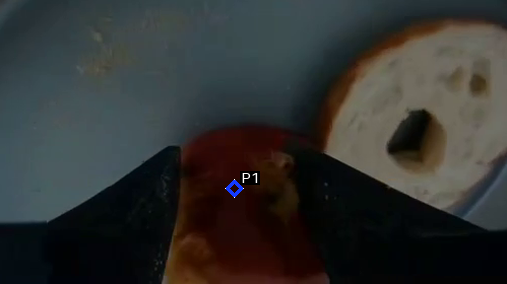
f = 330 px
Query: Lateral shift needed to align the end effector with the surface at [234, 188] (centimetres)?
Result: left: 0.3
